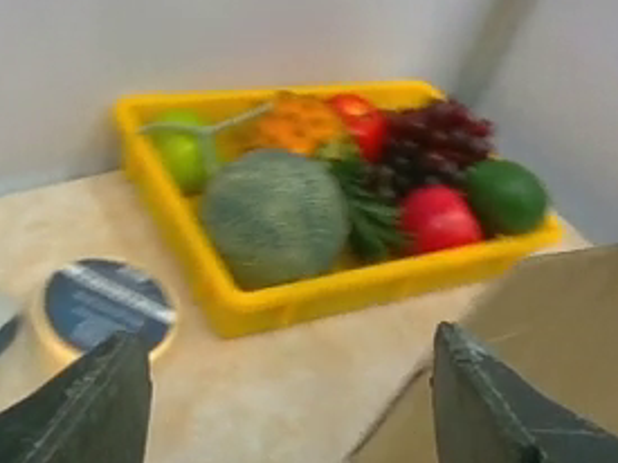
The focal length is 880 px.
Question: What depth would a depth sensor at the camera report for point x=509, y=171, in cm? A rough figure will do. Format: JSON
Answer: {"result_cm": 79}

Question: What depth would a depth sensor at the camera report for point x=86, y=266, in cm? A rough figure will do. Format: JSON
Answer: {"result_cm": 65}

Question: What depth would a depth sensor at the camera report for point x=66, y=376, in cm? A rough figure will do. Format: JSON
Answer: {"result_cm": 12}

